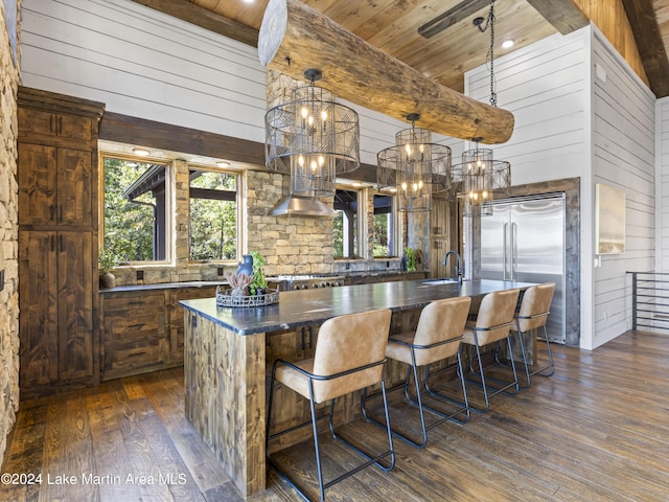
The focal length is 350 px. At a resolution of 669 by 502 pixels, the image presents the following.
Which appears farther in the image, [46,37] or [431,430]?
[46,37]

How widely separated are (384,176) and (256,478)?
2.66m

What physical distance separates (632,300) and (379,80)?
19.1ft

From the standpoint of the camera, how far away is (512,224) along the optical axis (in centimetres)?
530

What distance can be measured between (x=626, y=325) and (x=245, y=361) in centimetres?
634

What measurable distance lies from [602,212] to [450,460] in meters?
4.17

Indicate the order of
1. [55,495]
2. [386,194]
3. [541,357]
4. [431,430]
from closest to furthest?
[55,495] < [431,430] < [541,357] < [386,194]

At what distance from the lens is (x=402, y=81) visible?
9.07 ft

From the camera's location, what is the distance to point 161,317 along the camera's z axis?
12.4 feet

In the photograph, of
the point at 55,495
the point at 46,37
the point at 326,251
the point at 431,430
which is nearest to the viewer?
the point at 55,495

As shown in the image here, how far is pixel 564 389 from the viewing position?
3.23 m

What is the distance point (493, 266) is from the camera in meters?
5.54

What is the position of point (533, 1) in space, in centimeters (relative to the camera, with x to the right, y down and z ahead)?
(218, -273, 384)

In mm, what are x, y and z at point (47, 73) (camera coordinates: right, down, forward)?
(-2920, -1803, 3576)

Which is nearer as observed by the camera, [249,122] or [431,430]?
[431,430]

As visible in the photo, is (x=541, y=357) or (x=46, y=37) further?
(x=541, y=357)

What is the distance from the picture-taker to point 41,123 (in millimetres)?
3105

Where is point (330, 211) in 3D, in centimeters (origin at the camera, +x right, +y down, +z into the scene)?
(-6, -59, 533)

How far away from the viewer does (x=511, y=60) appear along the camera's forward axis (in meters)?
5.34

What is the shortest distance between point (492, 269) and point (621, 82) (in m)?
3.37

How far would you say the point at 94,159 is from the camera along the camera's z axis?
3.39 metres

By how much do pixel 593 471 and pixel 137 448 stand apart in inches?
110

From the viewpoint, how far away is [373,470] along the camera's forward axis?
206cm
